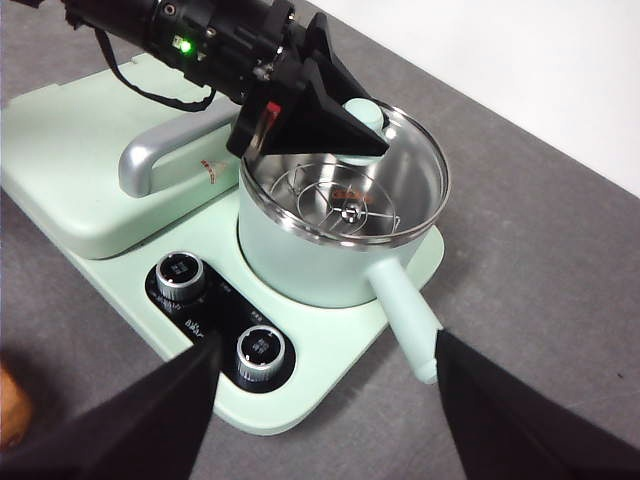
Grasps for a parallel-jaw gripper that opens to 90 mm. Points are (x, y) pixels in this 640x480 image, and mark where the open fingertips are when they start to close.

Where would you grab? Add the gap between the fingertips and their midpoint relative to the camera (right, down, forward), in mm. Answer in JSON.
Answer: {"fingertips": [[220, 350], [296, 362]], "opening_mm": 54, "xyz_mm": [-49, 84, 319]}

